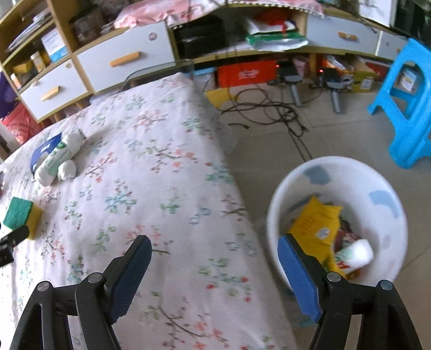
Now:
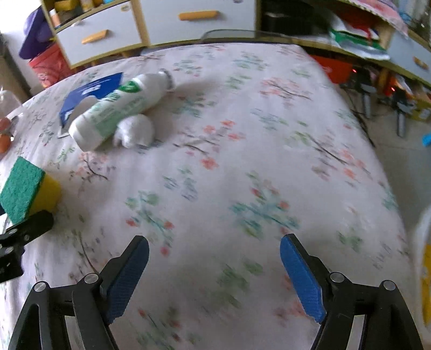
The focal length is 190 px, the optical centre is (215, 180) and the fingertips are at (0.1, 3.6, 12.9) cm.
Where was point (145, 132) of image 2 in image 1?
[70, 170]
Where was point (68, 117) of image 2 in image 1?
[34, 168]
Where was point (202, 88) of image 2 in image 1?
[102, 134]
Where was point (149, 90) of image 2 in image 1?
[71, 145]
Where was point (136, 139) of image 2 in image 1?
[66, 174]
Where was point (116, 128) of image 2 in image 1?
[57, 170]
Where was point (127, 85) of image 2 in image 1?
[59, 144]
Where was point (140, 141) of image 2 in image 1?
[68, 175]
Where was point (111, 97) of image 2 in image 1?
[52, 153]
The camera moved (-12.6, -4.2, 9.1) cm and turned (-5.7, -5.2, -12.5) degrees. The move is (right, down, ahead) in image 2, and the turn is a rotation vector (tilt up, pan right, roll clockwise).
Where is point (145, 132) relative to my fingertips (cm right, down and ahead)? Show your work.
In image 1: (70, 170)
Lens distortion: too large to triangulate
Depth ≈ 14.7 cm
Right of the camera ≈ -5.8 cm
Down from the camera ≈ -4.0 cm
Offset = (right, down, depth) - fingertips = (-5.8, -4.0, 14.7) - (0.1, 3.6, 12.9) = (-5.9, -7.6, 1.8) cm
Between the fingers? no
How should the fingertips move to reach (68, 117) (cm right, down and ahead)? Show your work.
In image 1: (34, 168)
Lens distortion: too large to triangulate
Depth ≈ 17.1 cm
Right of the camera ≈ -17.9 cm
Down from the camera ≈ -7.7 cm
Offset = (right, down, depth) - fingertips = (-17.9, -7.7, 17.1) - (0.1, 3.6, 12.9) = (-18.0, -11.3, 4.2) cm
Between the fingers? no
